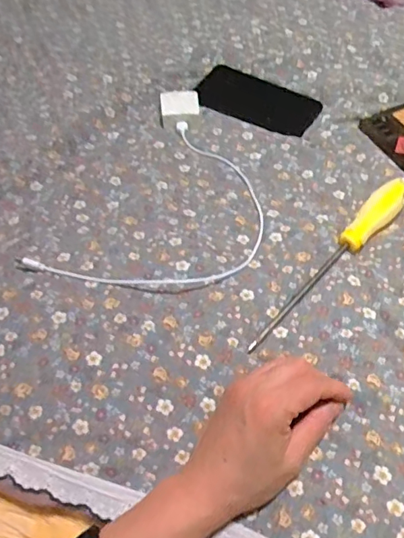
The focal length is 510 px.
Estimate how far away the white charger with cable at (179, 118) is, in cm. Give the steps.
Edge pixels: (195, 91), (36, 273)
True size across the line of sight ≈ 24.7 cm
Size in the image = √((195 − 36)² + (273 − 91)²) = 242 px
Distance = focal length × true size ÷ size in the image = 510 × 24.7 ÷ 242 = 52.1 cm
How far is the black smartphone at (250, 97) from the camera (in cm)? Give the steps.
Edge pixels: (200, 81), (313, 123)
True size across the line of sight ≈ 15.3 cm
Size in the image = √((313 − 200)² + (123 − 81)²) = 121 px
Distance = focal length × true size ÷ size in the image = 510 × 15.3 ÷ 121 = 64.5 cm
